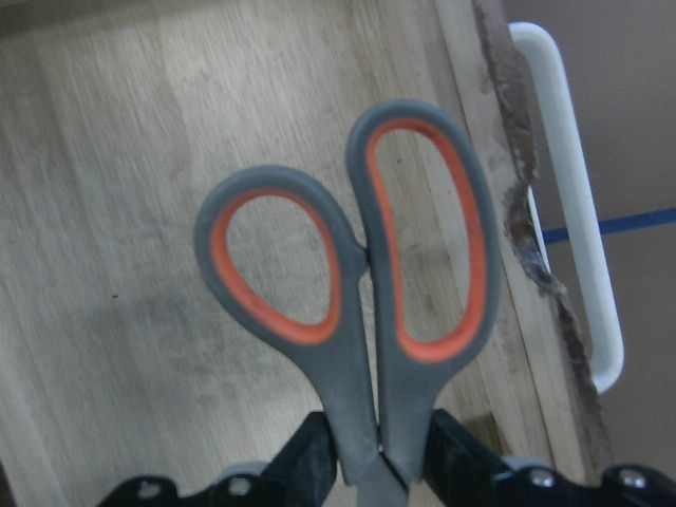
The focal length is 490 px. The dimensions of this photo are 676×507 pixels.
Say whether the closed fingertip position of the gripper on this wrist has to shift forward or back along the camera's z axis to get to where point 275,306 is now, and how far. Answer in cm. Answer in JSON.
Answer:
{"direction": "forward", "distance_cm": 7.5}

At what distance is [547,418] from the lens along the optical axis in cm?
21.7

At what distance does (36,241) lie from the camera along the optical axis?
0.719 ft

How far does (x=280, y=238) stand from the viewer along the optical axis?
232mm

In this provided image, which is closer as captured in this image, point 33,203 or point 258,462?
point 258,462

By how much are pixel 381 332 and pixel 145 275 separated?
0.135 m

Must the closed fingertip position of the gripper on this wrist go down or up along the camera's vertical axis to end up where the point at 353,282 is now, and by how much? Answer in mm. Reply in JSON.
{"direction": "up", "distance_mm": 50}

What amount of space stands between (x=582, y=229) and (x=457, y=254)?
2.44 inches

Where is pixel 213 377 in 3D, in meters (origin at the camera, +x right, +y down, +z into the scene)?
(-0.060, 0.059, 0.235)

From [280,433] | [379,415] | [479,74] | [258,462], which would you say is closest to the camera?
[258,462]

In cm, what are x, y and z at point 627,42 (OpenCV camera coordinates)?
(19.3, -14.1, 32.7)

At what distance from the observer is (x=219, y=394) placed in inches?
9.29

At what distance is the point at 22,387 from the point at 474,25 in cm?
25.5

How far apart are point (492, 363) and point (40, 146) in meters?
0.232

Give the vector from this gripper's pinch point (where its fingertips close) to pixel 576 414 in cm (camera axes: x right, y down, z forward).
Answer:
(8.2, 0.6, 3.4)

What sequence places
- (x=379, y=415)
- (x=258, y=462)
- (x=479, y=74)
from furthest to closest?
(x=479, y=74), (x=379, y=415), (x=258, y=462)

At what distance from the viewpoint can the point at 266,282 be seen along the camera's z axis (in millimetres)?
233

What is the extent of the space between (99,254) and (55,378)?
0.062m

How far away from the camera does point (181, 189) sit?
0.224 meters

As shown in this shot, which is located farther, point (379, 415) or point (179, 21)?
point (179, 21)

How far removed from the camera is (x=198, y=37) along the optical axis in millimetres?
218

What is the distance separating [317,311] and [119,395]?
10.0 cm

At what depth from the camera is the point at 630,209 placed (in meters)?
0.342

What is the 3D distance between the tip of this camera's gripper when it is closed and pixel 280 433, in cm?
9.6

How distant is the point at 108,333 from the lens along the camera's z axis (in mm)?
227

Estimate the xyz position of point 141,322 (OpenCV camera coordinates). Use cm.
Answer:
(-9.2, 3.2, 22.8)

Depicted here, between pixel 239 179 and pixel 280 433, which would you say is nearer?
pixel 239 179
